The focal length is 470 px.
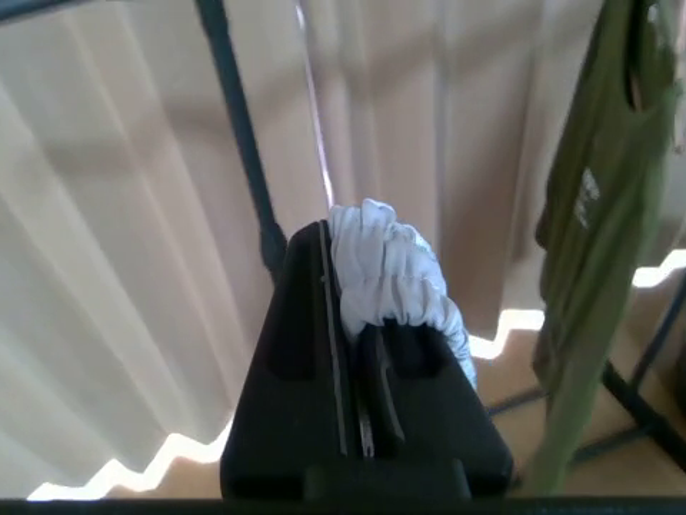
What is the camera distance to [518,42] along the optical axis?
0.751 m

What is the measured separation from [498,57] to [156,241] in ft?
2.061

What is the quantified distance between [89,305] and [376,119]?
58.0 cm

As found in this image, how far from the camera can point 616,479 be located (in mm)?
1079

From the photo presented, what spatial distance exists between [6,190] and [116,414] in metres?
0.582

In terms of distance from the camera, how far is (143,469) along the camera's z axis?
114.6cm

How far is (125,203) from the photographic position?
685mm

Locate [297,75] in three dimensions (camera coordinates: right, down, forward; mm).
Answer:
(-64, -257, 647)

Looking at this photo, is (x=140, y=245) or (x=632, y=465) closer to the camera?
(x=140, y=245)

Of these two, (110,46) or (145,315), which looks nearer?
(110,46)

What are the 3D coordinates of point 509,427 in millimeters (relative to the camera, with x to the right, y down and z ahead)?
(413, 424, 1186)

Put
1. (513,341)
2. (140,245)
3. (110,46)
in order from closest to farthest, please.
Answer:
(110,46)
(140,245)
(513,341)

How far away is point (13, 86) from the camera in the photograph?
529 millimetres

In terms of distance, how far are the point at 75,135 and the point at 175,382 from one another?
584 millimetres

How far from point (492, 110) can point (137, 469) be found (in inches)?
45.76

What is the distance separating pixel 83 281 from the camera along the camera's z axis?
0.733 meters

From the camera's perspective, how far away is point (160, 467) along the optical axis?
3.759ft

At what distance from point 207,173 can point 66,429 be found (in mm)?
688

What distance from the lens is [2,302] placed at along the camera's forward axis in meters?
0.703

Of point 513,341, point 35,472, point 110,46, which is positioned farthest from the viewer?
point 513,341

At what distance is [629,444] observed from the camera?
1122 mm

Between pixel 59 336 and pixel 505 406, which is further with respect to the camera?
pixel 505 406

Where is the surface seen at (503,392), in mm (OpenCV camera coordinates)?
(419, 355, 1247)
